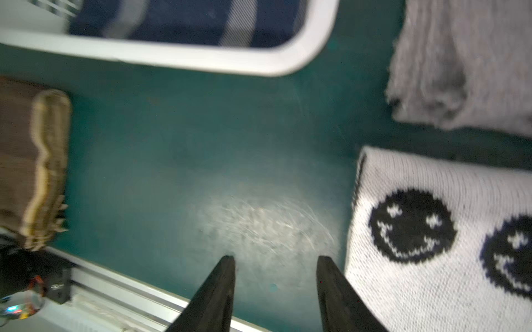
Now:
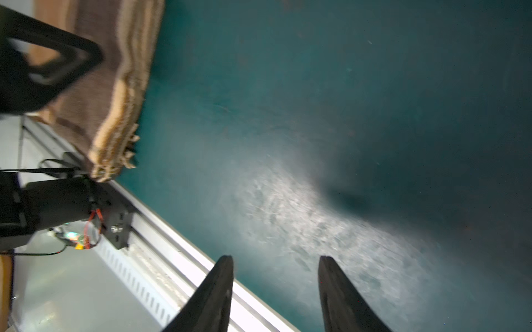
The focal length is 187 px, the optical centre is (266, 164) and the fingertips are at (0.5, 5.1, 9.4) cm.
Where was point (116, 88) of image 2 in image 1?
[38, 173]
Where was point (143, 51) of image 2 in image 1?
[58, 141]
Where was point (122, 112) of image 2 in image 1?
[47, 190]
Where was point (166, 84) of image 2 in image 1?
[82, 159]
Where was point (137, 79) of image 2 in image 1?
[56, 162]
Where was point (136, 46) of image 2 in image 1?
[51, 140]
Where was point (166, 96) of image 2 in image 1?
[84, 167]
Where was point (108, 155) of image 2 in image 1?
[39, 226]
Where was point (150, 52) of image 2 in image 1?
[65, 140]
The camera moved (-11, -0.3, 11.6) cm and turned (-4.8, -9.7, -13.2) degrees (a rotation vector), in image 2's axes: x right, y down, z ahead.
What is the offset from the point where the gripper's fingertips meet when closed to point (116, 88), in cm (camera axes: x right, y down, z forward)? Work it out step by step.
Same point in image 1: (38, 173)
Lens distortion: small, but non-square pixels can throw off triangulation
Depth by eye ~ 22.4 cm
Right of the camera ~ -18.1 cm
Down from the camera ~ -8.6 cm
From the fingertips = (right, down, depth) - fingertips = (-18.1, -8.6, 22.4) - (0.5, 5.1, 9.4) = (-18.6, -13.7, 13.0) cm
Would the fingertips close on that exact spot? no
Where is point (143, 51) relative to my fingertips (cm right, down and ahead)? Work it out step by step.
Same point in image 1: (58, 141)
Lens distortion: small, but non-square pixels can throw off triangulation
Depth by eye ~ 22.3 cm
Right of the camera ~ -14.8 cm
Down from the camera ~ -12.7 cm
From the fingertips = (right, down, depth) - fingertips = (-14.8, -12.7, 22.3) - (0.5, 5.1, 9.4) = (-15.3, -17.8, 12.9) cm
Would the fingertips close on that exact spot? no
